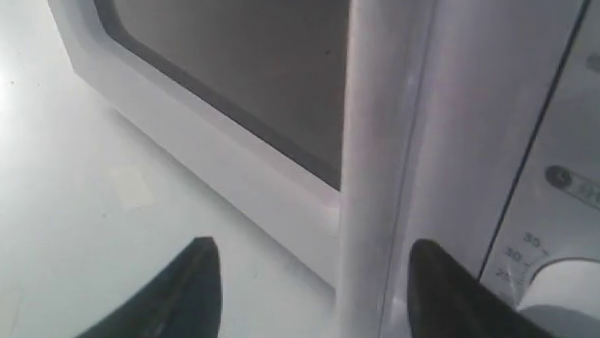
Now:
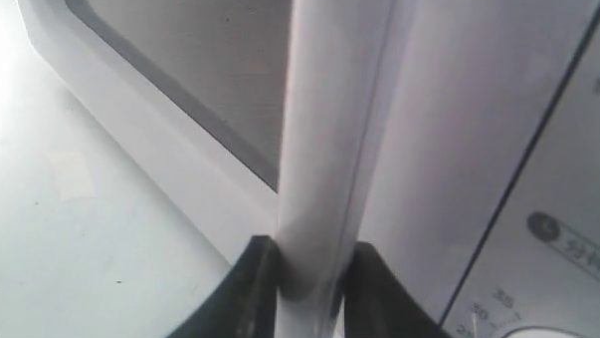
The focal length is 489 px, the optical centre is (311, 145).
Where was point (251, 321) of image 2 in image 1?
on the gripper
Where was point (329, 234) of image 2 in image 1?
moved
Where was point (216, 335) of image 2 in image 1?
on the gripper
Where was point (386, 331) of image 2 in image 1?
on the gripper
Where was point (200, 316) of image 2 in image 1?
on the gripper
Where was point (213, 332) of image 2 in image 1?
on the gripper
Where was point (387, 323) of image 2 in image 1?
on the gripper
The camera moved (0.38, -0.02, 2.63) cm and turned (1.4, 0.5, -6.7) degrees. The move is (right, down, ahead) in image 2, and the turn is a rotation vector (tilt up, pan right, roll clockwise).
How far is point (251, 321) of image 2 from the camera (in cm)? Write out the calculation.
Match in image 1: it moves with the camera, so can't triangulate
Estimated depth ≈ 8.1 cm
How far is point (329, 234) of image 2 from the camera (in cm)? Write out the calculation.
Match in image 1: it moved, so can't triangulate
Estimated depth ≈ 10.6 cm
